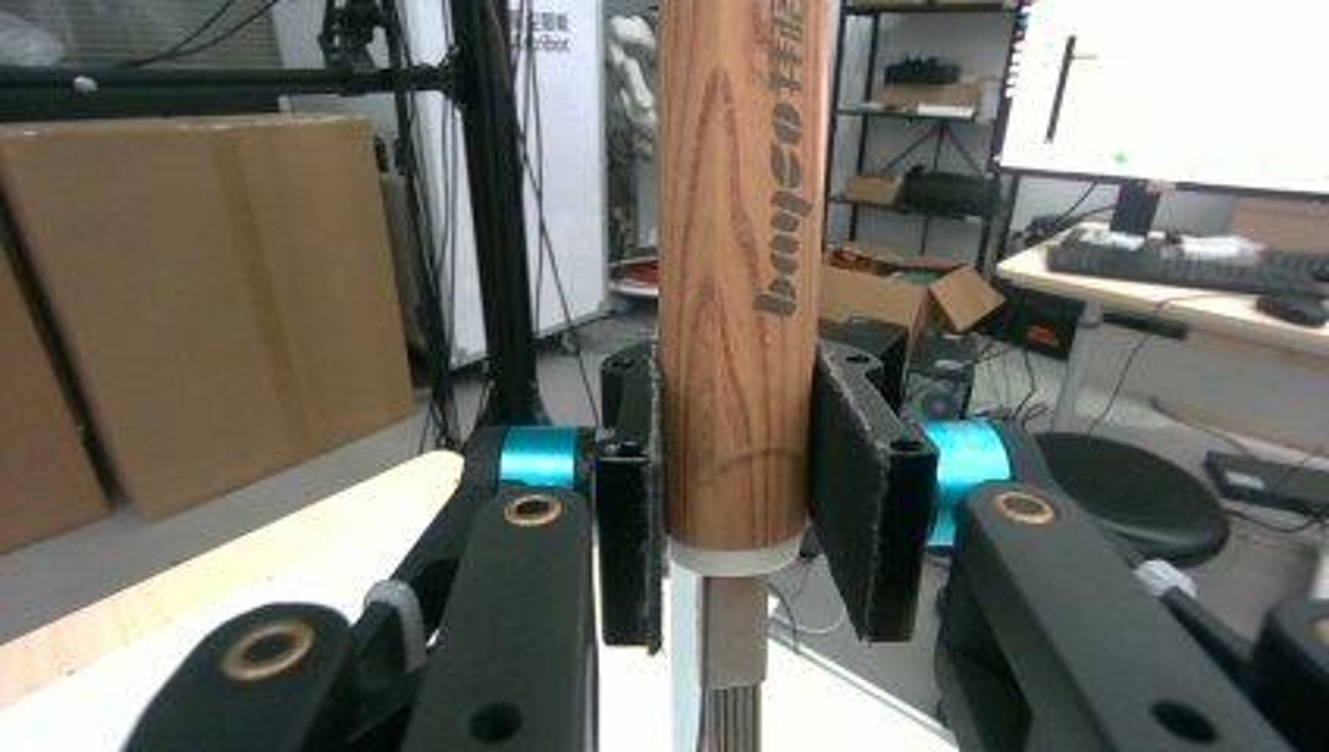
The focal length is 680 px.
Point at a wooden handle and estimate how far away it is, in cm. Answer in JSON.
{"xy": [741, 45], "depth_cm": 8.5}
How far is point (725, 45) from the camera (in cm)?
8.5
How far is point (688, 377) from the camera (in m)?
0.09
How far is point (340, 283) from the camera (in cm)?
184.3
